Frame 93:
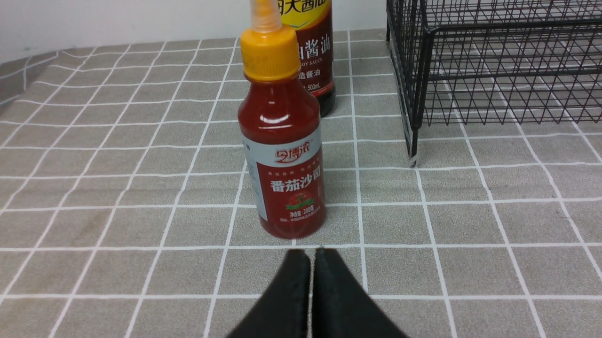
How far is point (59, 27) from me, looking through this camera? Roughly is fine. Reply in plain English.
Close to 23 inches.

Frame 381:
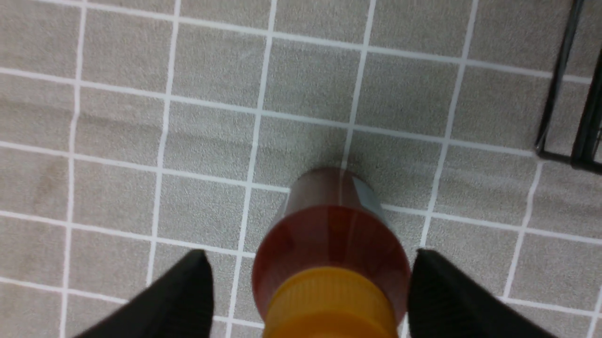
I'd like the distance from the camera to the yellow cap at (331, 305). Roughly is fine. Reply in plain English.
Estimated at 3 inches.

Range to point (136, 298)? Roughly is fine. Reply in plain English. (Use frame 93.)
About 11 inches from the camera.

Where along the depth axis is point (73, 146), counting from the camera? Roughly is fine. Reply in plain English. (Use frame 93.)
Its depth is about 17 inches.

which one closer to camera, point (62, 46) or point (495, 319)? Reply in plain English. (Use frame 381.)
The nearer one is point (495, 319).

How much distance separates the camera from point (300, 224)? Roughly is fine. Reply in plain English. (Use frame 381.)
I'd estimate 5 inches.

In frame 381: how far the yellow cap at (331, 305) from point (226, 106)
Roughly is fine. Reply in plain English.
Looks like 6 inches.

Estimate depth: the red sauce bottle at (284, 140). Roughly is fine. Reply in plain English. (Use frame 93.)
About 10 inches from the camera.

